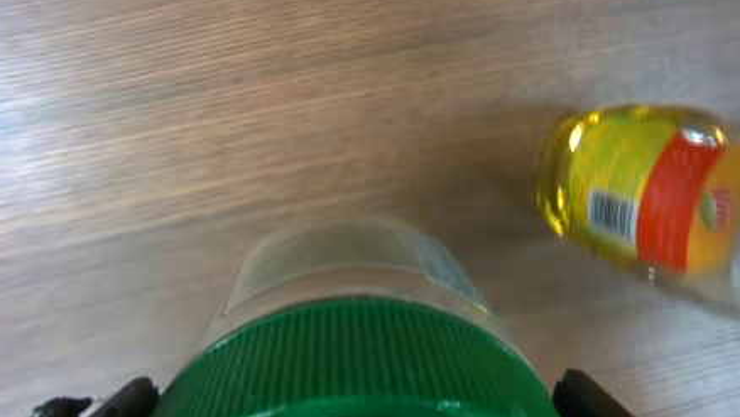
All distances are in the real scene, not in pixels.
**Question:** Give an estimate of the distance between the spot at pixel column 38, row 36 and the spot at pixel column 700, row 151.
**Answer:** 9.8 inches.

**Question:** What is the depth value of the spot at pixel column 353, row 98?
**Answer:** 9.5 inches.

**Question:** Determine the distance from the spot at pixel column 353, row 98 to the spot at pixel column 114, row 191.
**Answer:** 4.4 inches.

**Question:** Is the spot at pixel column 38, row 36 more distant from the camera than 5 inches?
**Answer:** Yep.

